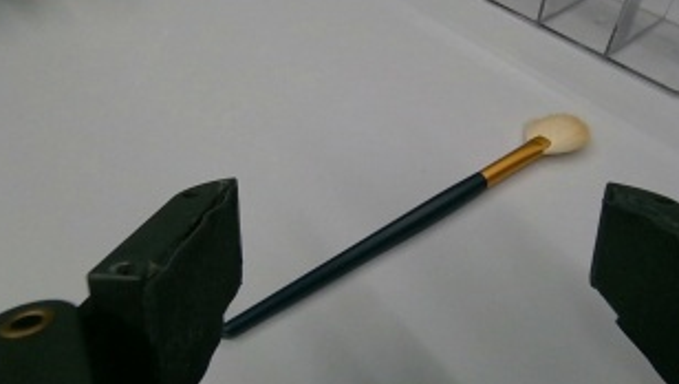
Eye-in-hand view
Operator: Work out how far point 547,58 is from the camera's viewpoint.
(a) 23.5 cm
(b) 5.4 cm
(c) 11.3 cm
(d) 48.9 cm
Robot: a
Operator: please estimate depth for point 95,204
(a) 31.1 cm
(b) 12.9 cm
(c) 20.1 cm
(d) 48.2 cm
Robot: c
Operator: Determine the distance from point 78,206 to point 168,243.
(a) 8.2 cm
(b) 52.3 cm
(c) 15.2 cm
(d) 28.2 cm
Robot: c
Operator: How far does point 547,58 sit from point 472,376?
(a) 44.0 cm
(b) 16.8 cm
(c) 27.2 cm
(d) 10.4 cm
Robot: b
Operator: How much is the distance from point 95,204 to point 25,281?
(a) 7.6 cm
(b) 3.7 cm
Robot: b
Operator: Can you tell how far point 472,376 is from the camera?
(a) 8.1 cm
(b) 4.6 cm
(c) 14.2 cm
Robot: c
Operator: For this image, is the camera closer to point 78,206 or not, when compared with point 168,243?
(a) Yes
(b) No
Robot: b
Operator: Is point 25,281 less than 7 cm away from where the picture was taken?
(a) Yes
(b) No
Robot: b
